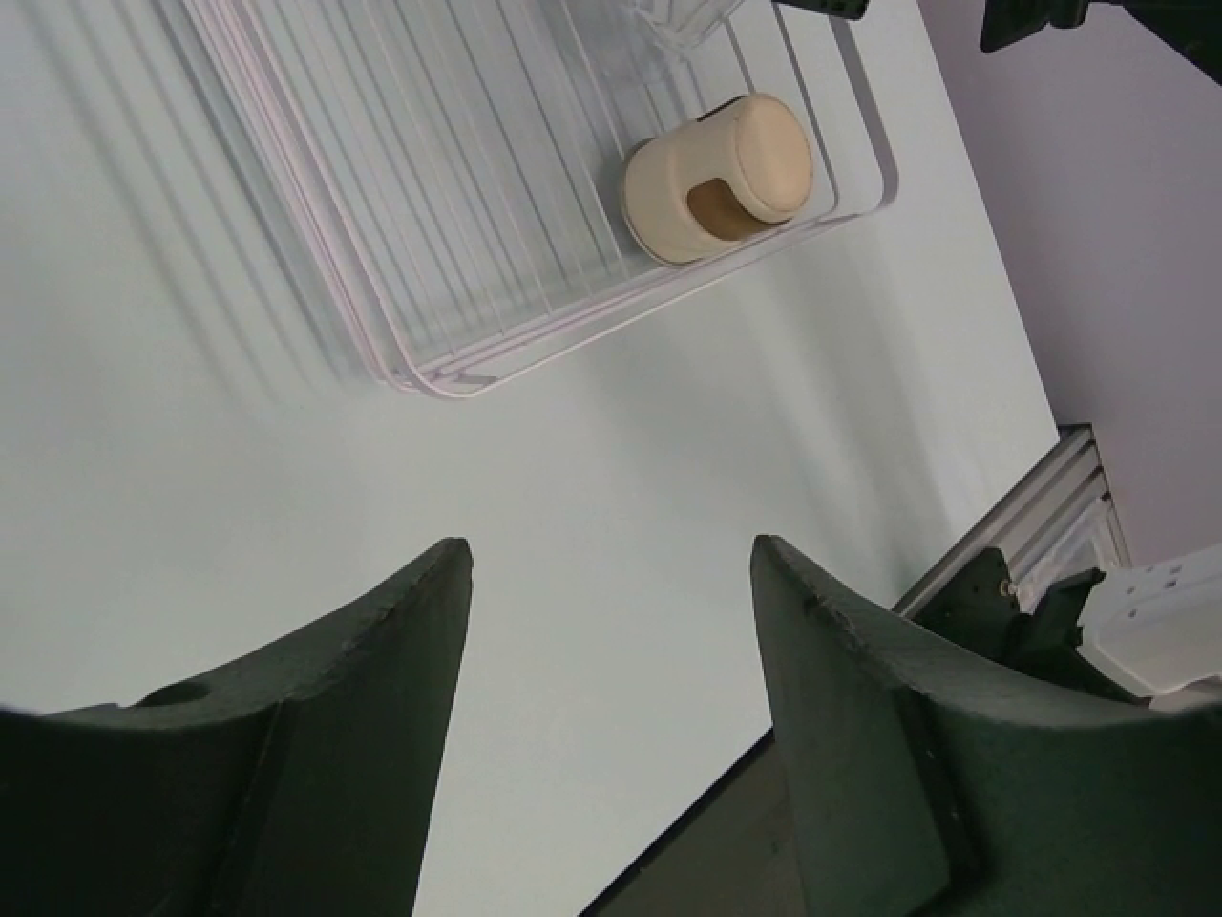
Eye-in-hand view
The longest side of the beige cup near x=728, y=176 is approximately 11 centimetres.
